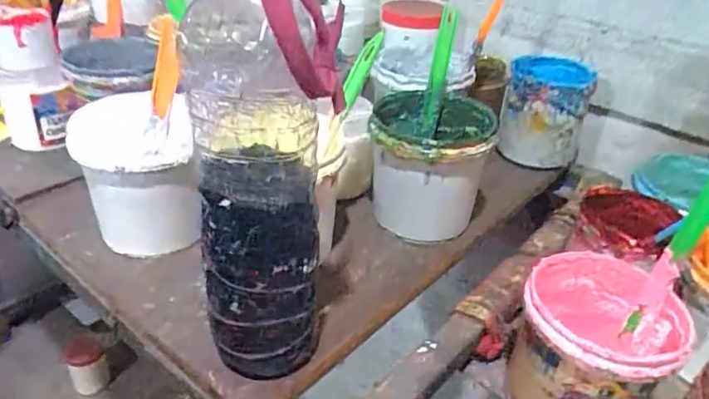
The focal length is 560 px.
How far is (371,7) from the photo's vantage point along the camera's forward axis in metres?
0.90

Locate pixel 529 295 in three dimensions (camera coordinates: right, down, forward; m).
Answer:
(0.144, 0.079, 0.464)

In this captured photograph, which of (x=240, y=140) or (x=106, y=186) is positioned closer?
(x=240, y=140)

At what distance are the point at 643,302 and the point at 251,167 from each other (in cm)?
36.4

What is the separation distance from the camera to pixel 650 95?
30.23 inches

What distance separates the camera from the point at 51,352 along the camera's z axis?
1747 mm

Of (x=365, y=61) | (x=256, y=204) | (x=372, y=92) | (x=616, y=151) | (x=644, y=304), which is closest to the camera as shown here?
(x=256, y=204)

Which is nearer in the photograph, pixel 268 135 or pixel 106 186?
pixel 268 135

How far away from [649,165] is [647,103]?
0.383 feet

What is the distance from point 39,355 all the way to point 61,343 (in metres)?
0.08

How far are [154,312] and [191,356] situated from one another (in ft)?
0.21

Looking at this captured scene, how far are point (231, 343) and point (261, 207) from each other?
0.406ft

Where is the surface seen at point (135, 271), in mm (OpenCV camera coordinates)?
(-206, 68, 530)

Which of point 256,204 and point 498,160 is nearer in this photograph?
point 256,204

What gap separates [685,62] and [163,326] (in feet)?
2.28

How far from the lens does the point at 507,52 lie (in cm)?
91.3

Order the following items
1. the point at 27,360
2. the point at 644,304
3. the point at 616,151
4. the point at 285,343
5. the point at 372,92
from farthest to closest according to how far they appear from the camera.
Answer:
1. the point at 27,360
2. the point at 616,151
3. the point at 372,92
4. the point at 644,304
5. the point at 285,343

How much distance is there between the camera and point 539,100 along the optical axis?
2.319 ft

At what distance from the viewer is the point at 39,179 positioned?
0.64m

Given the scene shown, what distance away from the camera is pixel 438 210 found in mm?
569

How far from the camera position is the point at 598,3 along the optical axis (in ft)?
2.79

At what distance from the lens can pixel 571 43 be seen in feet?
2.71

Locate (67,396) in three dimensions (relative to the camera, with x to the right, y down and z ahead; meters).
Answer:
(-0.850, 0.584, 1.669)
